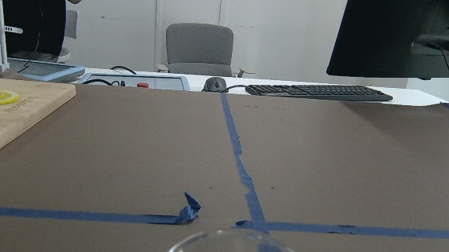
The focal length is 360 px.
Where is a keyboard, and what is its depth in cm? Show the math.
Pixel: (315, 92)
Edge pixels: (246, 89), (386, 94)
Size in the image = sqrt((386 - 246)^2 + (94 - 89)^2) = 140 px
Physical size ≈ 45.4 cm
Distance = focal length * physical size / size in the image = 360 * 45.4 / 140 = 116.7 cm
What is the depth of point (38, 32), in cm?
154.7
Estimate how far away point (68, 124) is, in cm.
43.6
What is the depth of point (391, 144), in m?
0.455
